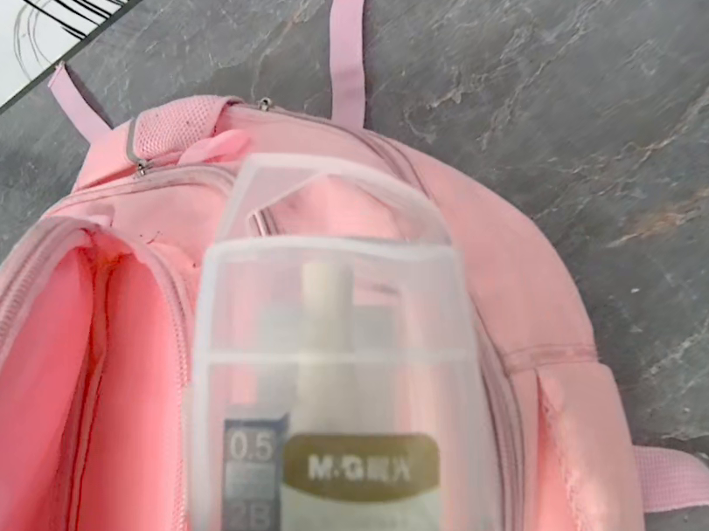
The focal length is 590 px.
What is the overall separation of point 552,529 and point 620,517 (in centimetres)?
2.3

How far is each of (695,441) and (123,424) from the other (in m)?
0.23

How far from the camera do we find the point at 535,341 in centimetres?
21.8

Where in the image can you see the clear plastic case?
(334, 358)

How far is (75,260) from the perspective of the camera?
0.21 meters

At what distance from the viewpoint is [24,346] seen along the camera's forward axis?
0.19 metres

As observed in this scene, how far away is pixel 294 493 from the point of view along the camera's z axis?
0.08m

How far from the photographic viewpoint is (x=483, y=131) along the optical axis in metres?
0.32

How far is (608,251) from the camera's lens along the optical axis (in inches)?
10.63

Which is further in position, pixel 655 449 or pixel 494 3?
pixel 494 3

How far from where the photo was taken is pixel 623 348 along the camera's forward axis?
0.852 ft

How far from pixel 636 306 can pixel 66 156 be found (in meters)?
0.51

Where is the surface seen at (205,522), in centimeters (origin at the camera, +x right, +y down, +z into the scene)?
(-2.2, 3.4, 8.4)

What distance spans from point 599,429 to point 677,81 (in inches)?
6.12

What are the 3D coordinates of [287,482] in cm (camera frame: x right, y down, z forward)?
(-0.9, 2.8, 8.1)

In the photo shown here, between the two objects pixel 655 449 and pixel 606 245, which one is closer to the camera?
pixel 655 449

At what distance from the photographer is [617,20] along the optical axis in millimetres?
286

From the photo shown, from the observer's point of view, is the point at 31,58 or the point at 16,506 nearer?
the point at 16,506
